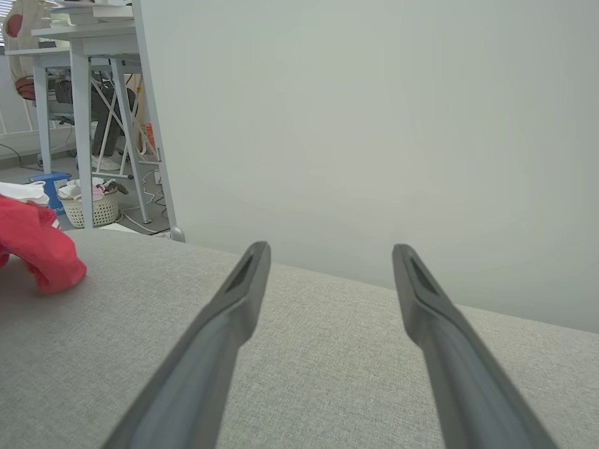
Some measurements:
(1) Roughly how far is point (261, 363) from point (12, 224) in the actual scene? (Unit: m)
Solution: 0.269 m
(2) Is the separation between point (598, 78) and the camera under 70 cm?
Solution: Yes
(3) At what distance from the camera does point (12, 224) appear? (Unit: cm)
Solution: 29.7 cm
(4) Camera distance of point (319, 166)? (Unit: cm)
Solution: 58.3 cm
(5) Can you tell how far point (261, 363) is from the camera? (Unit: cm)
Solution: 27.0 cm
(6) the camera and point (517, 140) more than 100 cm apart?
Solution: No
